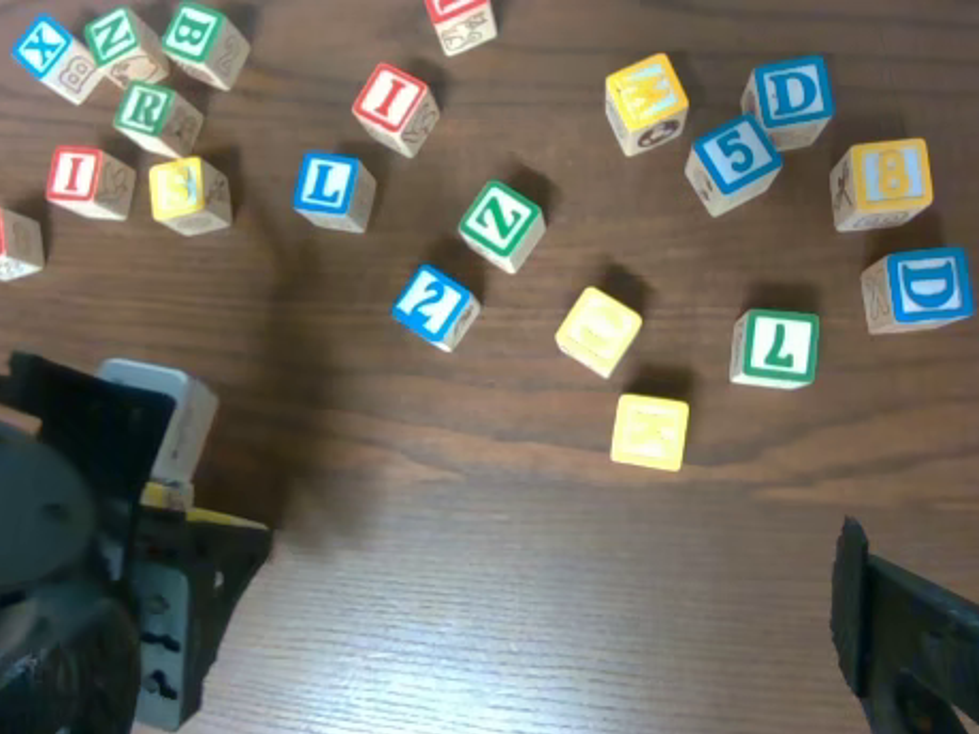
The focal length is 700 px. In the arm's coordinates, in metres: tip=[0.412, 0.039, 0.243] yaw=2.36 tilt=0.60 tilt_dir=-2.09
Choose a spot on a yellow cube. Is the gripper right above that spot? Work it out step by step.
Yellow cube: at (647, 438)
Spot straight below the gripper: (554, 526)
Error right in the picture ≈ 0.043 m
Error up in the picture ≈ 0.040 m
Picture right, in the arm's axes = (cos(yaw), sin(yaw)) = (cos(2.36), sin(2.36)) = (-0.710, 0.704)
Picture up, in the arm's axes = (-sin(yaw), cos(yaw)) = (-0.704, -0.710)
Move = error right * picture right + error up * picture up = 0.043 * (-0.710, 0.704) + 0.040 * (-0.704, -0.710) = (-0.059, 0.002) m
New position = tip + move = (0.412, 0.039) + (-0.059, 0.002) = (0.353, 0.041) m
Length of the move = sqrt((-0.059)^2 + 0.002^2) = 0.059 m
Lined up (within 0.02 m)? 0.059 >= 0.02, so no
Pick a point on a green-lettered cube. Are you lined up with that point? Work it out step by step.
Green-lettered cube: at (775, 350)
Spot straight below the gripper: (554, 526)
Error right in the picture ≈ 0.098 m
Error up in the picture ≈ 0.077 m
Picture right, in the arm's axes = (cos(yaw), sin(yaw)) = (cos(2.36), sin(2.36)) = (-0.710, 0.704)
Picture up, in the arm's axes = (-sin(yaw), cos(yaw)) = (-0.704, -0.710)
Move = error right * picture right + error up * picture up = 0.098 * (-0.710, 0.704) + 0.077 * (-0.704, -0.710) = (-0.124, 0.014) m
New position = tip + move = (0.412, 0.039) + (-0.124, 0.014) = (0.288, 0.053) m
Length of the move = sqrt((-0.124)^2 + 0.014^2) = 0.125 m
Lined up (within 0.02 m)? 0.125 >= 0.02, so no
